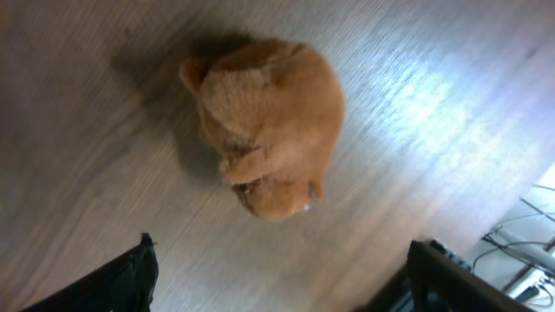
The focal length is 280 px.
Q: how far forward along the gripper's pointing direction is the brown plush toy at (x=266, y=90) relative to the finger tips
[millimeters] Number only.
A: 62
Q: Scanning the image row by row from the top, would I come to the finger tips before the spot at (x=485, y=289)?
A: yes
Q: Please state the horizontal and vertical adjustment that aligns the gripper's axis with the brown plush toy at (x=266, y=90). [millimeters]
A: left: 4 / up: 43
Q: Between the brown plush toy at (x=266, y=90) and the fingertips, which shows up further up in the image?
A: the brown plush toy at (x=266, y=90)
